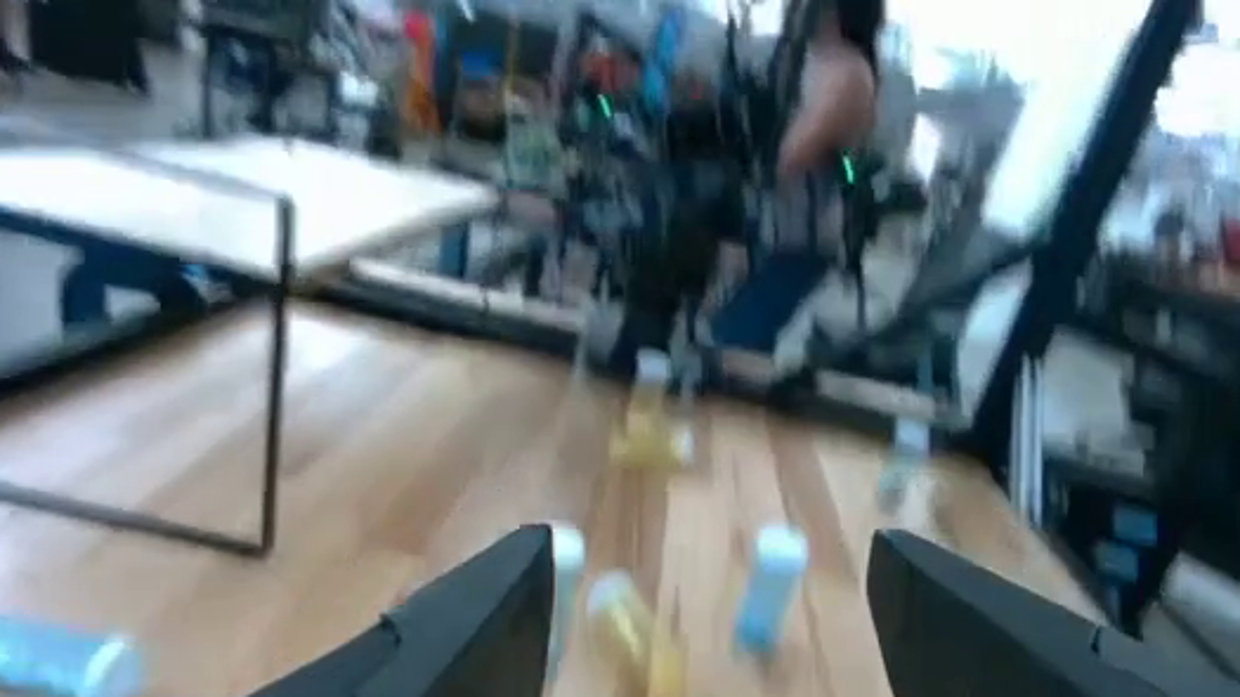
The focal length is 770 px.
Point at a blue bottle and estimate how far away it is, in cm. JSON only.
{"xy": [72, 665], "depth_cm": 26.5}
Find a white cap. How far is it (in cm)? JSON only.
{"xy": [780, 542], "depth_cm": 39.0}
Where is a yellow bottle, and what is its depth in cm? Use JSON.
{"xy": [622, 622], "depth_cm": 38.1}
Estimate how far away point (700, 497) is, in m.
0.55
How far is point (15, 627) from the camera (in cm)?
27.5
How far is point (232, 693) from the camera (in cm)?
29.4
